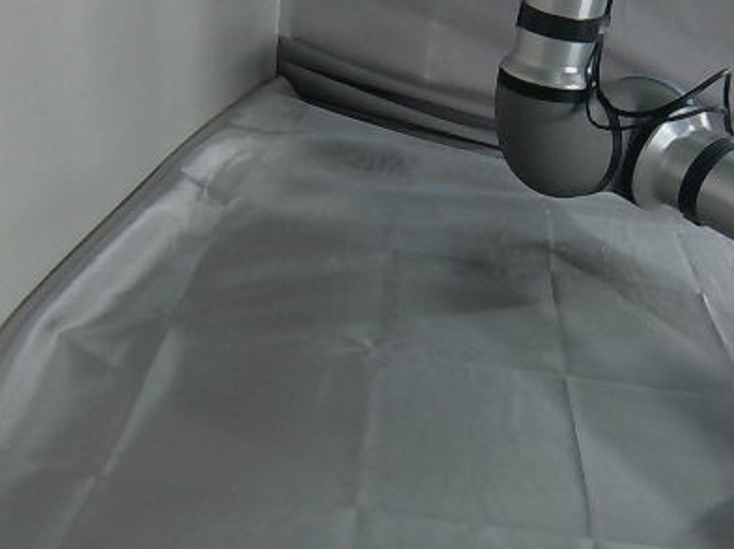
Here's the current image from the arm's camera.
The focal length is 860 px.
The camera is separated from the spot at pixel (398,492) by 637 millimeters.
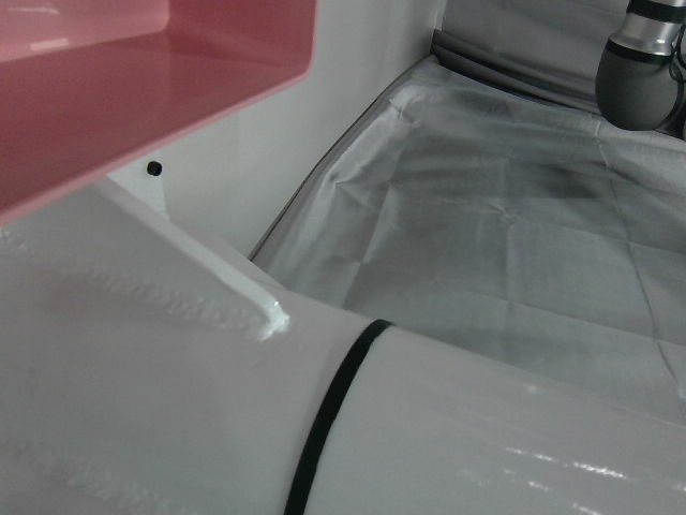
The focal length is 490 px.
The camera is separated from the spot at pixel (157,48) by 287 millimeters.
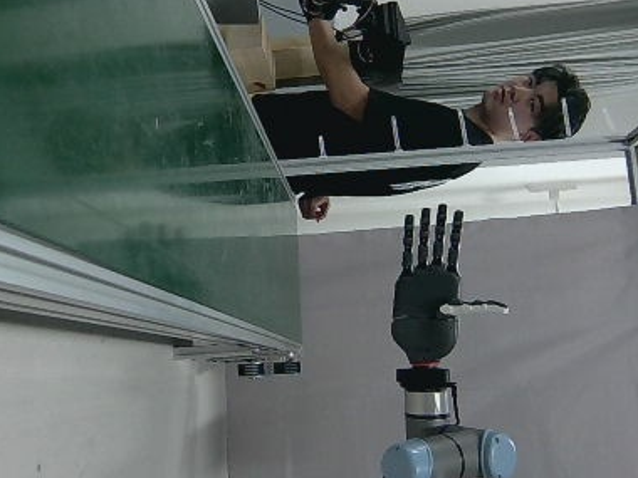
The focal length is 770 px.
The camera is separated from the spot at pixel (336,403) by 1702 millimeters.
